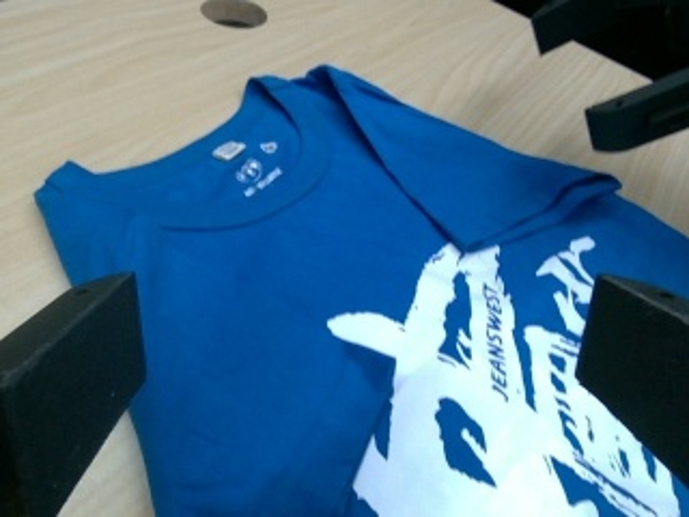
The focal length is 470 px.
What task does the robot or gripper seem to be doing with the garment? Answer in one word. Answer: Folding
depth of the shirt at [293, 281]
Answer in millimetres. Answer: 200
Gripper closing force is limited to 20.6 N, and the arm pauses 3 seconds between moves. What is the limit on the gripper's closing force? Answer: 20.6 N
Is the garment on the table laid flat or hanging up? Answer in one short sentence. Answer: It is lying flat on the table.
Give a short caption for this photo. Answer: Blue printed T-shirt on a wooden table
